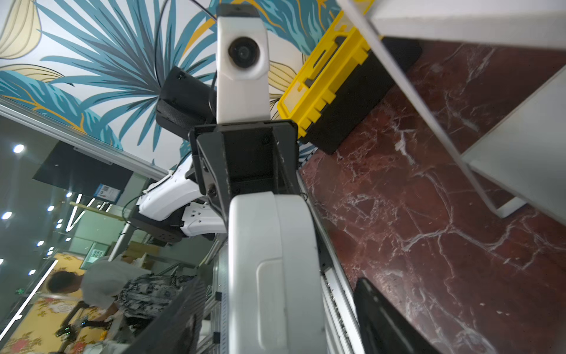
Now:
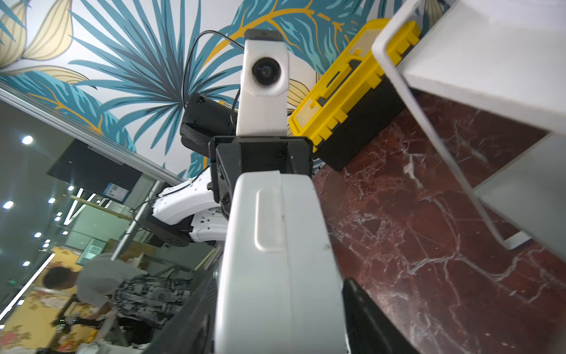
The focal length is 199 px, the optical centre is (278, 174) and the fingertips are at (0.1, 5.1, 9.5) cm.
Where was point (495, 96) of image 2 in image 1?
[465, 17]
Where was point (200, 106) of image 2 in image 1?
[180, 83]
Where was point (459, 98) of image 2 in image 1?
[428, 33]
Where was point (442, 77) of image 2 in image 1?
[409, 14]
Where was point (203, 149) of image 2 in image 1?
[184, 132]
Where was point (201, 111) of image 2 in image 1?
[181, 88]
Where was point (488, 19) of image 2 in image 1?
out of view
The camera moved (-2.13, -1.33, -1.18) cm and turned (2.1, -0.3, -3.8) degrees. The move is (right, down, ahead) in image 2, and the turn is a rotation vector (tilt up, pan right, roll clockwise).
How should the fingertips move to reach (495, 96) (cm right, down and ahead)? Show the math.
Match in image 1: (465, 17)
Lens distortion: small
With the camera's turn undone = (465, 17) rotated by (-2.1, 0.3, 3.8) degrees = (472, 40)
Shift in y = 40 − 96 = -56 px
Pixels from centre = 40 − 174 = -134 px
Depth = (focal length × move down − pixels from centre × move ahead) / shift = (199 × (-1.33) − (-134) × (-1.18)) / (-56) = (-264.67 − 158.12) / (-56) = -422.79 / (-56) = 7.5 cm
Right of the camera ≈ 8.2 cm
Down from the camera ≈ -2.7 cm
Offset = (right, down, depth) − fingertips = (8.2, -2.7, 7.5) − (0.1, 5.1, 9.5) = (8.1, -7.8, -2.0) cm
Between the fingers? no
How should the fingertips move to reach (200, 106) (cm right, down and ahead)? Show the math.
Match in image 1: (180, 83)
Lens distortion: small, but non-square pixels can throw off triangulation
Estimated depth ≈ 23.8 cm
Right of the camera ≈ -9.2 cm
Down from the camera ≈ -7.5 cm
Offset = (right, down, depth) − fingertips = (-9.2, -7.5, 23.8) − (0.1, 5.1, 9.5) = (-9.3, -12.6, 14.3) cm
Between the fingers? no
